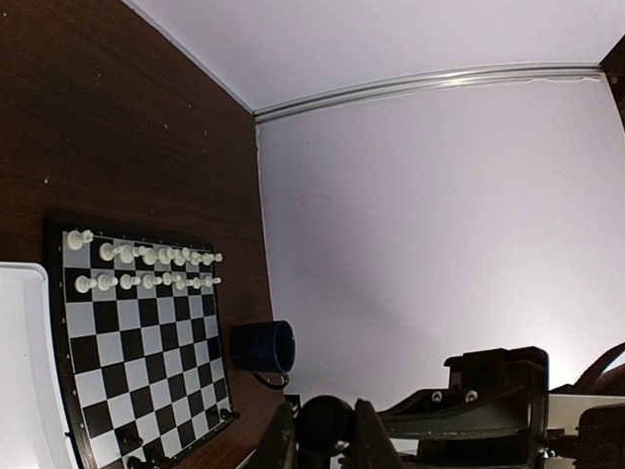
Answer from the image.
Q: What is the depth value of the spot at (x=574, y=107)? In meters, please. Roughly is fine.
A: 0.63m
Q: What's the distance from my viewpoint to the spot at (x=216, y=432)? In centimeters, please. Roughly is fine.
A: 40cm
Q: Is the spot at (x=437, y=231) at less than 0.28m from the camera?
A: nope
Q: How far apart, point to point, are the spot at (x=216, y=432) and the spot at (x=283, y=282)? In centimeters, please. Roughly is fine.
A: 41cm
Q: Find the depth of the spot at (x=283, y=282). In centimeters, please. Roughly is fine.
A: 77cm
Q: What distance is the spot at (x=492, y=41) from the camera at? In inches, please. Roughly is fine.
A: 23in
